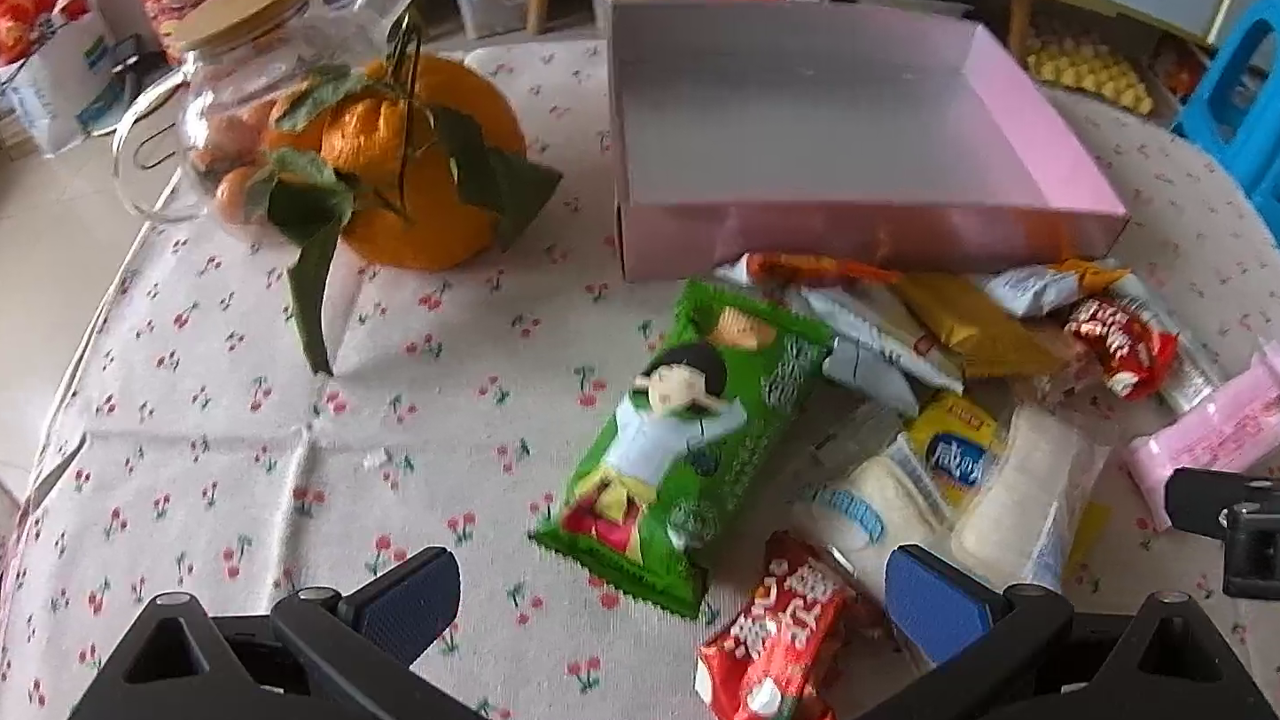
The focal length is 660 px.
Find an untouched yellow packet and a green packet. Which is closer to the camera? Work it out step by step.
Untouched yellow packet: pixel (995, 345), depth ≈ 21.8 cm
Green packet: pixel (684, 441), depth ≈ 19.4 cm
Comparison: 19.4 < 21.8
Answer: green packet
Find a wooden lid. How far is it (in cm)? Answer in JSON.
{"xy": [251, 4], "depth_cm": 22.5}
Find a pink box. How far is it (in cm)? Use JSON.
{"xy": [886, 136], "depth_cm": 34.8}
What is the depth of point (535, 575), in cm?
21.6
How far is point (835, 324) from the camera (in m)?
0.225
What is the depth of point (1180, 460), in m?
0.210
